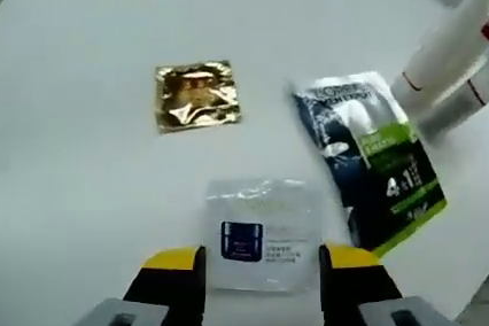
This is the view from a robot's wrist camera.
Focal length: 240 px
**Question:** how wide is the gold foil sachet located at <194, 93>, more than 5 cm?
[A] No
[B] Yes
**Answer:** [B] Yes

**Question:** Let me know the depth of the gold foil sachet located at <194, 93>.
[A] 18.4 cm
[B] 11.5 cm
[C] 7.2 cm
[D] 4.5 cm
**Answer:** [A] 18.4 cm

